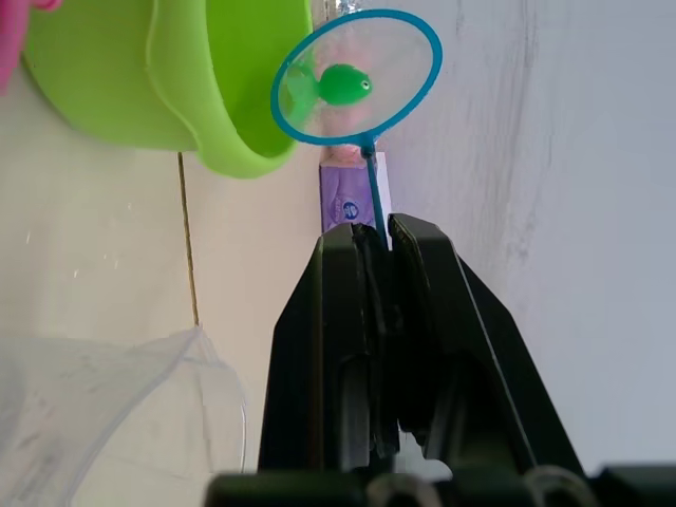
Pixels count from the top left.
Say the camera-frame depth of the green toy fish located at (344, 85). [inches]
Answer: 6.3 inches
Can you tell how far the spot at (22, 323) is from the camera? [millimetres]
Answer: 165 millimetres
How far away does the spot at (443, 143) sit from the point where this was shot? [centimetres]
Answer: 58.6 centimetres
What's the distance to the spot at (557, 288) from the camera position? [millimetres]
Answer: 598 millimetres
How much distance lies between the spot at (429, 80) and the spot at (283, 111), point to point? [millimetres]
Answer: 56 millimetres
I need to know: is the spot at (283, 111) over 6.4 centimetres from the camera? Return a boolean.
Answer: true
